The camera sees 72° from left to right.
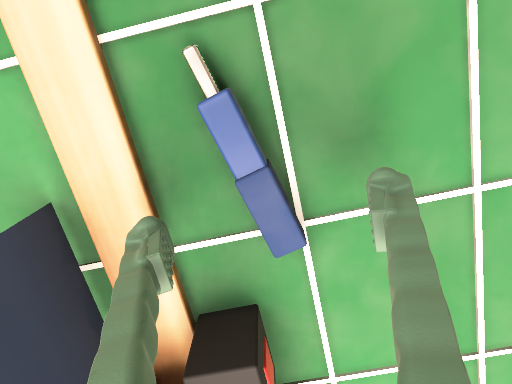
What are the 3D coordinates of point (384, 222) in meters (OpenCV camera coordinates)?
(0.047, 0.011, 0.129)

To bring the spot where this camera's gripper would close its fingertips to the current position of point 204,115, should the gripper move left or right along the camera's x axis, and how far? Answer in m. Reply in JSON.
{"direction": "left", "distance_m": 0.030}

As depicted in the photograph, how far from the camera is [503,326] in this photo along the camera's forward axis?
0.752 feet

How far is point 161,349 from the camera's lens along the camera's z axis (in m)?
0.227

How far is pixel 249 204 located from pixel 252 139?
0.034 meters

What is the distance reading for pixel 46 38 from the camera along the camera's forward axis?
0.550 feet

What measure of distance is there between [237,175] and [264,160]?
16mm

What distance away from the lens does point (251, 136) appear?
17.4 centimetres

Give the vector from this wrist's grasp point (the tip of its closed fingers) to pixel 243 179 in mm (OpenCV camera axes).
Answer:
(-12, -17, 5)

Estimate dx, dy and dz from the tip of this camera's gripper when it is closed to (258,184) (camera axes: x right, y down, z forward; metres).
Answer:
(-0.004, -0.015, 0.006)

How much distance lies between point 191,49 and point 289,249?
0.112 m

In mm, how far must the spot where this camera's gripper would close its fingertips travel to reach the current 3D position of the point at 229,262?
58

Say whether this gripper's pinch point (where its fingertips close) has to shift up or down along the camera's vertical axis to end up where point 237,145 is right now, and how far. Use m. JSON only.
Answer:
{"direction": "up", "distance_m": 0.034}

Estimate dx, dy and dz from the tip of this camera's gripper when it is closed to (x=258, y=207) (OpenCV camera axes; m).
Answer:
(-0.004, -0.003, 0.010)

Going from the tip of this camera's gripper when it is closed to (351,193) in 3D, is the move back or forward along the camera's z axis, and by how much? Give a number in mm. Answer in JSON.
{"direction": "forward", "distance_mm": 28}

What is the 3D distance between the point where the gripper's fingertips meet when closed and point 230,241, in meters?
0.045

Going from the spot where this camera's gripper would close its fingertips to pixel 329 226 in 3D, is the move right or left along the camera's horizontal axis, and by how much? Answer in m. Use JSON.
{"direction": "right", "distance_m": 0.038}

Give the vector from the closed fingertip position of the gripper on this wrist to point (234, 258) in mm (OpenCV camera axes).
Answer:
(-18, 30, 42)

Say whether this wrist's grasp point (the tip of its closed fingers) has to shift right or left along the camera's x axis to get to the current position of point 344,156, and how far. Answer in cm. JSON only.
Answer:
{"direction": "right", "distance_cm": 4.4}

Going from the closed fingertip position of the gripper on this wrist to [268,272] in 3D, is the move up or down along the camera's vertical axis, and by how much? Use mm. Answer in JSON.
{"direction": "down", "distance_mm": 39}
